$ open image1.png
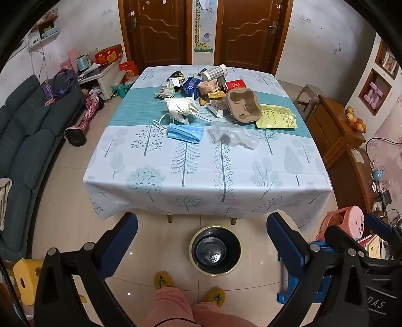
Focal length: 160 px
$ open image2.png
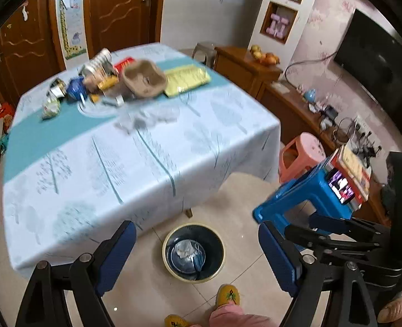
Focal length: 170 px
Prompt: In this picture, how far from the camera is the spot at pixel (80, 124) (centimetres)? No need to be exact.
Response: 30

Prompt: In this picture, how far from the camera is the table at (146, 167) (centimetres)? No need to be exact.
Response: 27

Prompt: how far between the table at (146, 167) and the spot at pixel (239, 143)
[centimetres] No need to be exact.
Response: 18

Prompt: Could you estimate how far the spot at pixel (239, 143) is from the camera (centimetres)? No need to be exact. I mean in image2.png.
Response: 33

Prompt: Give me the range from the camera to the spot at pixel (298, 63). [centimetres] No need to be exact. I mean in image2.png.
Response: 120

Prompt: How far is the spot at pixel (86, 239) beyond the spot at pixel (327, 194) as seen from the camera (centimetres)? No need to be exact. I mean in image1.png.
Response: 46

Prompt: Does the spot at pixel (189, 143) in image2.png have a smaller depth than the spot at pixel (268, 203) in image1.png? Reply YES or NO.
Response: YES

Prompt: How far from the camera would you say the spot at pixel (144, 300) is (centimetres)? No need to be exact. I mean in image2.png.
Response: 60

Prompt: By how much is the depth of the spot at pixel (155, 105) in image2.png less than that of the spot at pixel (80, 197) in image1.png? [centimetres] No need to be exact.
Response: 59

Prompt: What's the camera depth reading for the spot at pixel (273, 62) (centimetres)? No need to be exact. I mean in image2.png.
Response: 113

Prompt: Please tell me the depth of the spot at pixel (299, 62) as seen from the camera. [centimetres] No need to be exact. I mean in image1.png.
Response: 151

